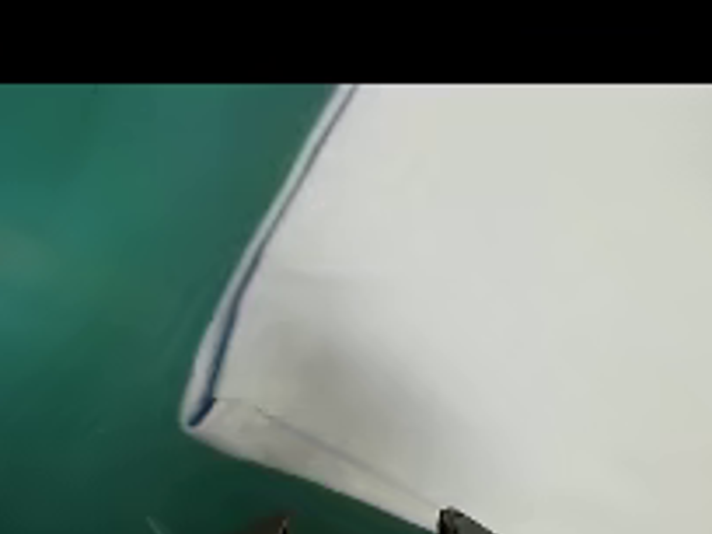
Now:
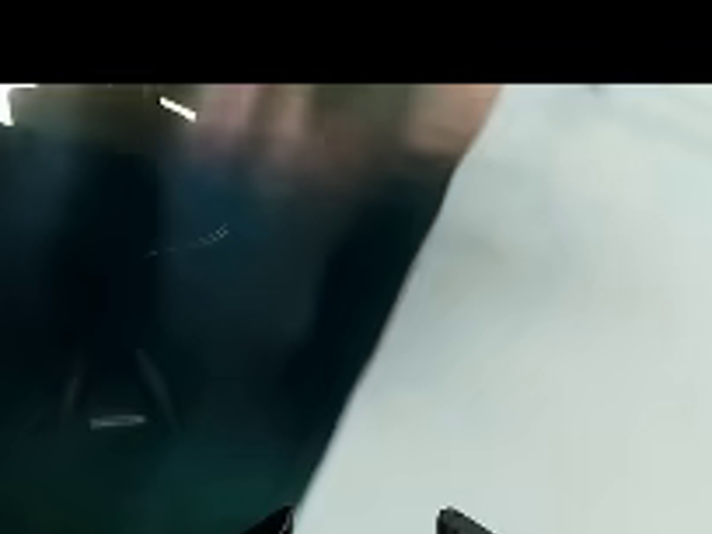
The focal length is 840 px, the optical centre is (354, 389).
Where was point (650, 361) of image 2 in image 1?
[648, 344]
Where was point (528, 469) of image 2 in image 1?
[530, 464]
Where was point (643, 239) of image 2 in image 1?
[672, 198]
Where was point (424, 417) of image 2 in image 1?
[453, 382]
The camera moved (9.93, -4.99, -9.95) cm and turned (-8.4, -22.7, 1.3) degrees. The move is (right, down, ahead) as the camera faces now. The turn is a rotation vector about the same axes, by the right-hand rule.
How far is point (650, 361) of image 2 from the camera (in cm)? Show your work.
Match in image 1: (648, 344)
Lens distortion: small
Without the rotation = (648, 344) rotated by (8.4, 22.7, -1.3) degrees = (1121, 174)
Parallax in x = 1121 − 650 = 471 px
Pixels from centre = 1121 − 354 = 767 px
Depth = (focal length × move right − pixels from centre × move ahead) ÷ parallax = (840 × 9.93 − 767 × (-9.95)) ÷ 471 = (8341.2 − (-7631.65)) ÷ 471 = 15972.85 ÷ 471 = 33.9 cm
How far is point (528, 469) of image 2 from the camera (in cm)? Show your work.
Match in image 1: (530, 464)
Lens distortion: small
Without the rotation = (530, 464) rotated by (8.4, 22.7, -1.3) degrees = (932, 332)
Parallax in x = 932 − 528 = 404 px
Pixels from centre = 932 − 354 = 578 px
Depth = (focal length × move right − pixels from centre × move ahead) ÷ parallax = (840 × 9.93 − 578 × (-9.95)) ÷ 404 = (8341.2 − (-5751.1)) ÷ 404 = 14092.3 ÷ 404 = 34.9 cm
